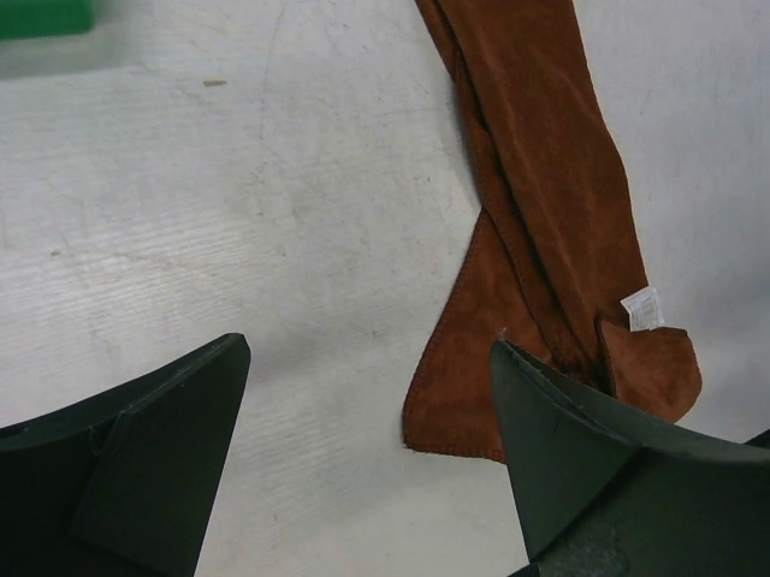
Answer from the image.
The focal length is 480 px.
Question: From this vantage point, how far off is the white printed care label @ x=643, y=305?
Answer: 32.1 centimeters

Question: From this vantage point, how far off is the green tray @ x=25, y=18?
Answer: 21.4 centimeters

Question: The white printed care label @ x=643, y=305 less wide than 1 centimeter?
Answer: no

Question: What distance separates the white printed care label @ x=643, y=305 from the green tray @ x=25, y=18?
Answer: 38.2 centimeters

